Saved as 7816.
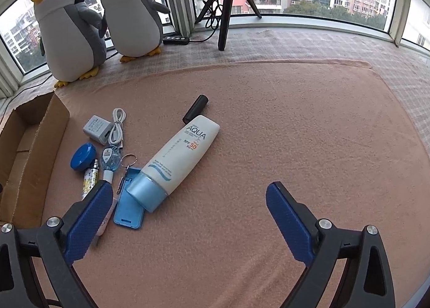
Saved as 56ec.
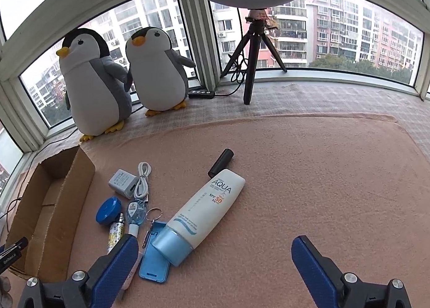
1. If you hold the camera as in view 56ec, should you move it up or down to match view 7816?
Down
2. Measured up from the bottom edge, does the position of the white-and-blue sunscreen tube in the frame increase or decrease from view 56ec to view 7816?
Increase
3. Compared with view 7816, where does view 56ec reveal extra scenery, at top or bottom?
Top
